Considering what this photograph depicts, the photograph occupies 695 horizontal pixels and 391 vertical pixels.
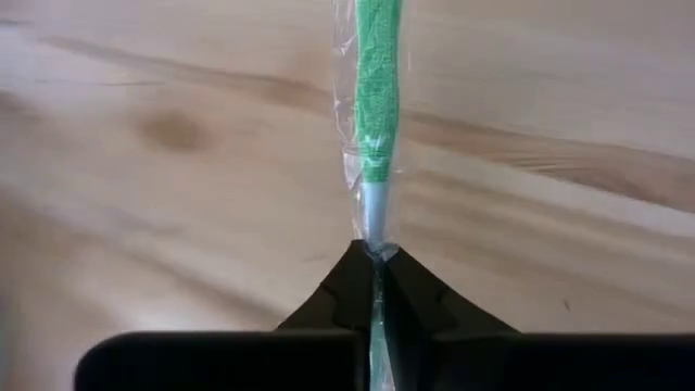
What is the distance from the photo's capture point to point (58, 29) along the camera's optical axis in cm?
16.6

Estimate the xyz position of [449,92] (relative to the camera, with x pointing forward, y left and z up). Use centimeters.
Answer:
(12.0, -3.4, 3.6)

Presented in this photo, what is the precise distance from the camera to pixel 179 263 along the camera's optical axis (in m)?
0.166

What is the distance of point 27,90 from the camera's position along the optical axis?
178mm

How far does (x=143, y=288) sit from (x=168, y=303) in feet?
0.053

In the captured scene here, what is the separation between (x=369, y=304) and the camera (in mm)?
67

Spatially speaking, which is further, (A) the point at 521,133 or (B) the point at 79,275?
(B) the point at 79,275

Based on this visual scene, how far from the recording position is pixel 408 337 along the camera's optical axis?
0.071 meters

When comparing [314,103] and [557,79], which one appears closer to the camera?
[557,79]

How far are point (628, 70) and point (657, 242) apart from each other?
0.054m

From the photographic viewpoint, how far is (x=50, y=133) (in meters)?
0.178

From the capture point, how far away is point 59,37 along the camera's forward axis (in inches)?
6.56

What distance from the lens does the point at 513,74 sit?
11.3cm

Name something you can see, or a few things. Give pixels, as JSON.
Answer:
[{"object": "toothbrush", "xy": [378, 120]}]

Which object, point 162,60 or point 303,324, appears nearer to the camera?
point 303,324

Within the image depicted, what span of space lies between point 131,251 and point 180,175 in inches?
2.02

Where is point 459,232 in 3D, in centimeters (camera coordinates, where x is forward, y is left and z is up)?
(12.6, -3.9, -1.2)

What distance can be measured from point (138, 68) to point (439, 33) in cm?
13.1
